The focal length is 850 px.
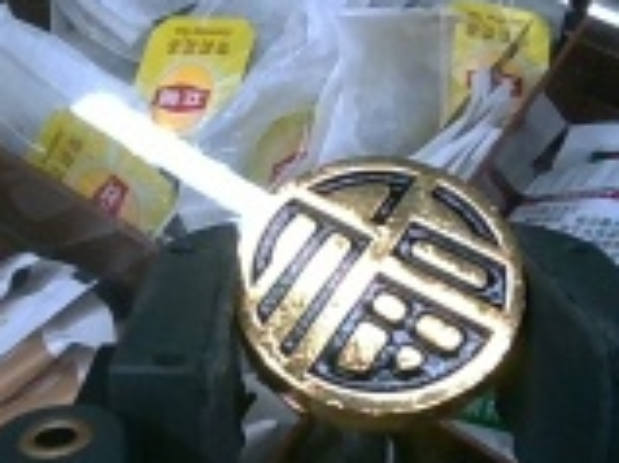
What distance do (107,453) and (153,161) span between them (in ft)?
0.369

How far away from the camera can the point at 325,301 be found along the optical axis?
89mm

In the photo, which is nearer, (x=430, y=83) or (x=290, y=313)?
(x=290, y=313)

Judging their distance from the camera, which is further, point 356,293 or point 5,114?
point 5,114

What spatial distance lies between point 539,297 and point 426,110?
3.73 inches

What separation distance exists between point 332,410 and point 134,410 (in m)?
0.021

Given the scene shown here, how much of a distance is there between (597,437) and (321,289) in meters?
0.031

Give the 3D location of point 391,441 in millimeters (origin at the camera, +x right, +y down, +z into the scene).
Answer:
(12, 32, 129)

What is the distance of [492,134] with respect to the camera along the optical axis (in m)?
0.160

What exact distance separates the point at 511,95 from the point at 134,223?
78 mm

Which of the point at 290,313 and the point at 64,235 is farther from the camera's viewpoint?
the point at 64,235

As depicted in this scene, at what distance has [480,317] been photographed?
0.087 meters

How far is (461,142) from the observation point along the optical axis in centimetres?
16.1

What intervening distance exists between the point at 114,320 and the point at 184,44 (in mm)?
64

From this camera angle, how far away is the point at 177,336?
75 millimetres

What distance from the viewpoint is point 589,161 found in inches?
7.78

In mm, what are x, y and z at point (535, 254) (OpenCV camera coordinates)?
(24, 2, 90)

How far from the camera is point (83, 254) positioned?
16.2 cm

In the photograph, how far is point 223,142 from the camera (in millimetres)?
160

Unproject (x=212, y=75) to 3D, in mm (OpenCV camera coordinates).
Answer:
(-21, -33, 179)

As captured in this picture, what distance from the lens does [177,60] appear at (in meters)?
0.183
